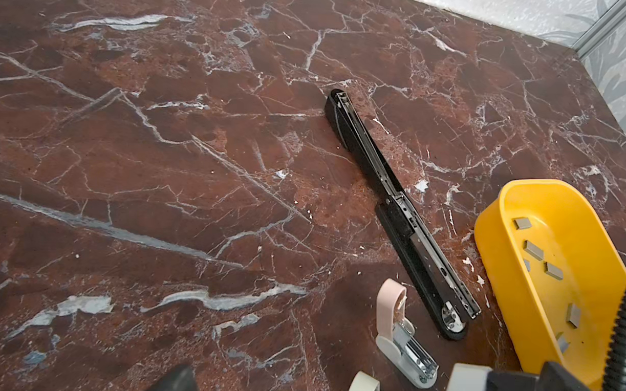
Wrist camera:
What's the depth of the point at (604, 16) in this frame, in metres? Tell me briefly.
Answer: Maybe 0.705m.
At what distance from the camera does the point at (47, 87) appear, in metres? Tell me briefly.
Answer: Roughly 0.345m.
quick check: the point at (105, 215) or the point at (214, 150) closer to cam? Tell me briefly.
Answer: The point at (105, 215) is nearer the lens.
